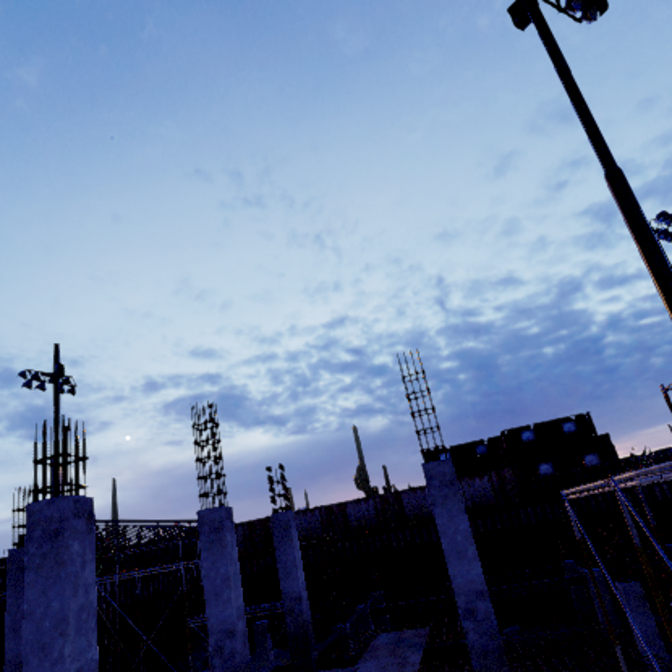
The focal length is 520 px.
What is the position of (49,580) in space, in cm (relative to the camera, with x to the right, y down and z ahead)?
(-360, 308, 614)

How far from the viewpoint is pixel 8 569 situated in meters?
11.6

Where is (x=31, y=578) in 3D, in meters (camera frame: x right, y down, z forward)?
(-3.86, 3.09, 6.20)

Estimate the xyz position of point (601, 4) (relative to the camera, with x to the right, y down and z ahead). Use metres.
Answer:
(6.34, -7.97, 13.26)

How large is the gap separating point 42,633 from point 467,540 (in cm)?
722

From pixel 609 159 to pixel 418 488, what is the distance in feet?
94.2

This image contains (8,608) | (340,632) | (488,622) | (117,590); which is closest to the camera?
(488,622)

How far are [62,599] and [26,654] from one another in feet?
2.42

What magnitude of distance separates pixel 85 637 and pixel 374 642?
11691mm

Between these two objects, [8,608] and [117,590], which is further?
[117,590]

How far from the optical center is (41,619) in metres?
6.00

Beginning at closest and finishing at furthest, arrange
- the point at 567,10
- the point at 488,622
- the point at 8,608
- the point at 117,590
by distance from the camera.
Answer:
the point at 488,622, the point at 8,608, the point at 567,10, the point at 117,590

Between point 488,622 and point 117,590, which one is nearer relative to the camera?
point 488,622

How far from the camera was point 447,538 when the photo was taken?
32.8 ft

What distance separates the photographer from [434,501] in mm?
10270

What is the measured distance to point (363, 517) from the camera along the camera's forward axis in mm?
36299

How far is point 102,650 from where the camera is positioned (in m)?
21.2

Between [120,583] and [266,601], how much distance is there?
1273 cm

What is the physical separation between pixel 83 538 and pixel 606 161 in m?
12.0

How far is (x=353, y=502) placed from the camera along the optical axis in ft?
121

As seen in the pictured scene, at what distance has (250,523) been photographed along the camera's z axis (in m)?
37.7

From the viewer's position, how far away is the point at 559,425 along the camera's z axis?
125ft

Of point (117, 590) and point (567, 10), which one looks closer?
point (567, 10)
